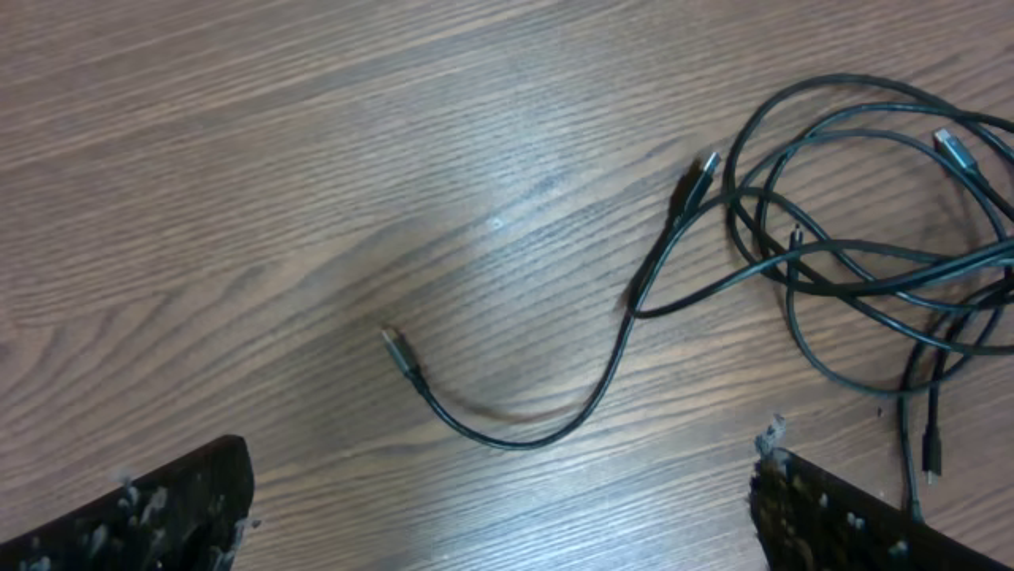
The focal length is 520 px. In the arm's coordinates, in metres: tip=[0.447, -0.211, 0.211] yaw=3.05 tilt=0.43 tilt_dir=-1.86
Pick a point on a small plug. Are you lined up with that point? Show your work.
Small plug: pixel (930, 438)
Spot straight below the gripper: (474, 329)
Error right in the picture ≈ 0.295 m
Error up in the picture ≈ -0.068 m
Picture right, in the arm's axes = (cos(yaw), sin(yaw)) = (cos(3.05), sin(3.05)) = (-0.996, 0.091)
Picture up, in the arm's axes = (-sin(yaw), cos(yaw)) = (-0.091, -0.996)
Move = error right × picture right + error up × picture up = 0.295 × (-0.996, 0.091) + (-0.068) × (-0.091, -0.996) = (-0.288, 0.095) m
Goal = tip + move = (0.447, -0.211) + (-0.288, 0.095) = (0.159, -0.116) m
Length of the move = √((-0.288)² + 0.095²) = 0.303 m
Lined up (within 0.02 m)? 0.303 ≥ 0.02, so no
